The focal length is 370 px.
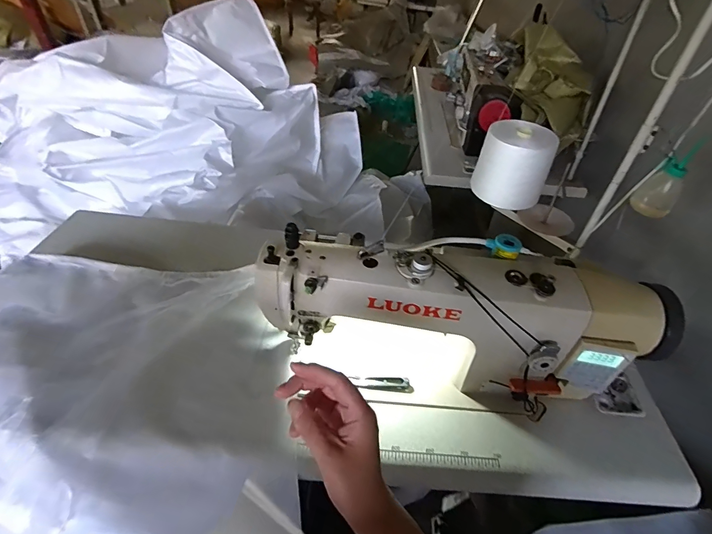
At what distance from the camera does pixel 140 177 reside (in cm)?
120.7

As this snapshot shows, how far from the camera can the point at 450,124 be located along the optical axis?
5.217 feet

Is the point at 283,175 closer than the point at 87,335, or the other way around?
the point at 87,335

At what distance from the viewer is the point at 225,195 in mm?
1177

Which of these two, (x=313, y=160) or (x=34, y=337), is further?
(x=313, y=160)

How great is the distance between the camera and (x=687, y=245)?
859 mm

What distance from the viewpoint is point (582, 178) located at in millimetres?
1233

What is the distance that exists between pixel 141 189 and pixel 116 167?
8.4cm

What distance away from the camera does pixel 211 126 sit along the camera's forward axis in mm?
1218

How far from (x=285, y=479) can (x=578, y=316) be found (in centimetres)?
46.9

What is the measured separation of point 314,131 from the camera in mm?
1520

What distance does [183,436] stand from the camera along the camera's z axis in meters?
0.561

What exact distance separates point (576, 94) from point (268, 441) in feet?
4.149

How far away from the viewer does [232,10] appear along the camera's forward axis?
54.08 inches

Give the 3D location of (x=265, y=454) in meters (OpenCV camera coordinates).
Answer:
(-0.130, 0.273, 0.550)

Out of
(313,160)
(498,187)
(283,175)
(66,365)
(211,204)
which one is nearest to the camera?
(66,365)

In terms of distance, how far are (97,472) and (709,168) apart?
4.740 feet

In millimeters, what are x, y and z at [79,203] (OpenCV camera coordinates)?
(-890, -206, 1291)

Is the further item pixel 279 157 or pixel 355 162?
pixel 355 162

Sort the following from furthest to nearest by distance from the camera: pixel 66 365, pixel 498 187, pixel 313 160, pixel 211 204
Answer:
pixel 313 160 → pixel 211 204 → pixel 498 187 → pixel 66 365

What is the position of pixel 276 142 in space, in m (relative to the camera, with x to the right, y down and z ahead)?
(-0.270, -0.431, 1.331)

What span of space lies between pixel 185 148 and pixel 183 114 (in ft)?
0.478

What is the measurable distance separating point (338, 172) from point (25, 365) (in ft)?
3.976
